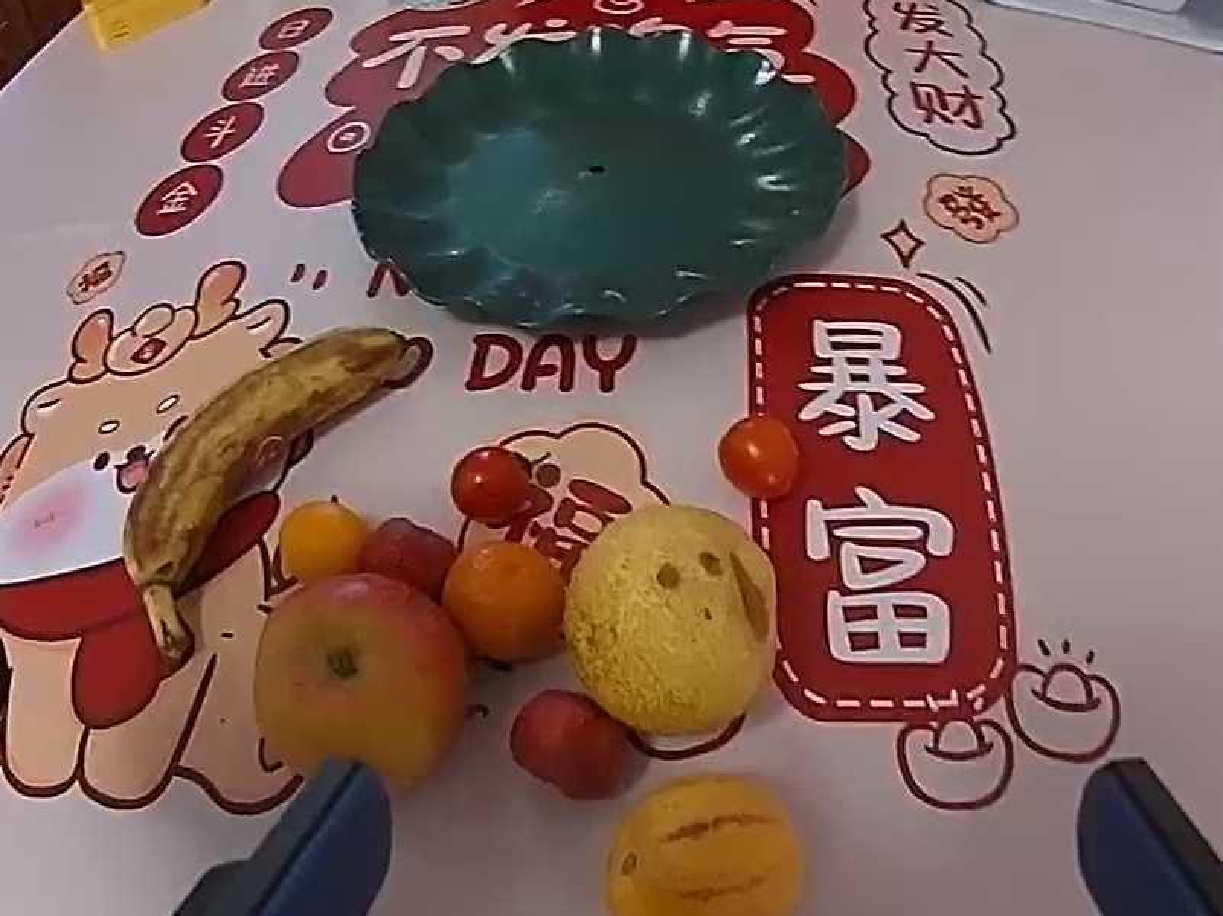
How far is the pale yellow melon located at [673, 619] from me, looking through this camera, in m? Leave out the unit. 0.242
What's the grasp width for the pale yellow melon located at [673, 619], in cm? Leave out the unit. 5.9
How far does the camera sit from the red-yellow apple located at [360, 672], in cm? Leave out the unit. 24.4
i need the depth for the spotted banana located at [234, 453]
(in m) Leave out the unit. 0.314
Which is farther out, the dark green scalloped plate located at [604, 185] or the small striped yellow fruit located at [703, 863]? dark green scalloped plate
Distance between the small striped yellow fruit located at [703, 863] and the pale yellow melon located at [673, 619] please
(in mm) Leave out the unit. 64
